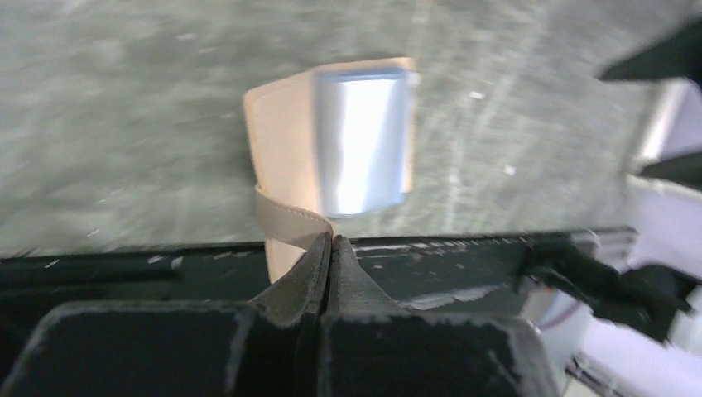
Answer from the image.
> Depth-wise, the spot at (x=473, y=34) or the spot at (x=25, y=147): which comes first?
the spot at (x=25, y=147)
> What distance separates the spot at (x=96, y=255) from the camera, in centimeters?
19.5 centimetres
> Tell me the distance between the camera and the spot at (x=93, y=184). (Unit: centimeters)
18.3 centimetres
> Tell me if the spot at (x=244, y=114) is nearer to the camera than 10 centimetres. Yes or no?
no
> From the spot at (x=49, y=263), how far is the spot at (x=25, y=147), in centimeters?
6.1 centimetres
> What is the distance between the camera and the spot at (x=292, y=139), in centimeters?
22.4 centimetres
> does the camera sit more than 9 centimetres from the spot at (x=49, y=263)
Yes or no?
yes
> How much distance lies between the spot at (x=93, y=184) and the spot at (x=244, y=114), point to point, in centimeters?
8.6 centimetres
